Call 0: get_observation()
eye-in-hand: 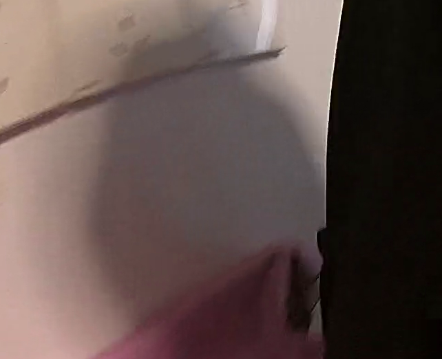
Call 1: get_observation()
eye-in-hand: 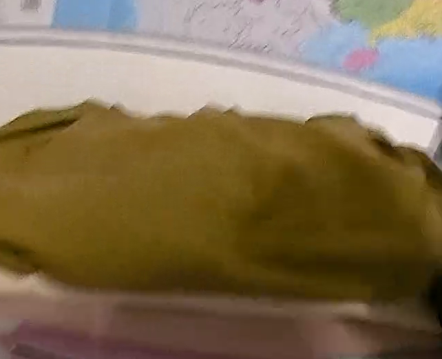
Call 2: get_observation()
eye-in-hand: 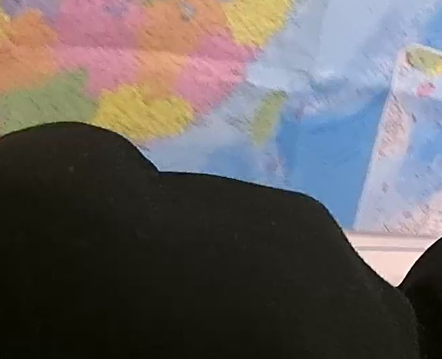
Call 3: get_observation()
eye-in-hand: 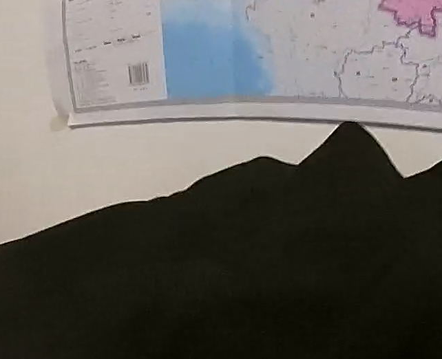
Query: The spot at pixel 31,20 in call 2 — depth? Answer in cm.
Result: 30
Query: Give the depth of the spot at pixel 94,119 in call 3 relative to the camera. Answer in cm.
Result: 47
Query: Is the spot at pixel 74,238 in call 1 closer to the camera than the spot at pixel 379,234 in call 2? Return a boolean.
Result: True
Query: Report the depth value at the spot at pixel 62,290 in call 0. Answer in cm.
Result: 25
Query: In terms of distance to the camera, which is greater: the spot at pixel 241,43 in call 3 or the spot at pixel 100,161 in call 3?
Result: spot at pixel 100,161 in call 3
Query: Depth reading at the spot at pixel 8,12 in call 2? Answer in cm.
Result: 30
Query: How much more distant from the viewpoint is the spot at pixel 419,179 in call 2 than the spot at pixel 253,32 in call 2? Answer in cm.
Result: 7
